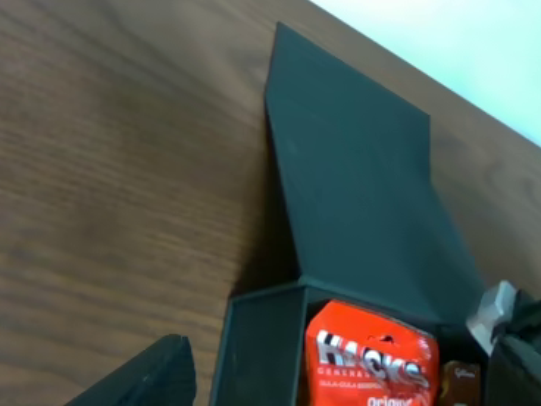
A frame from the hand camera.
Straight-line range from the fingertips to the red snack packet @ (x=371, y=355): 0.209 m.
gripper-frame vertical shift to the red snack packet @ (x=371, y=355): 0.146 m down.
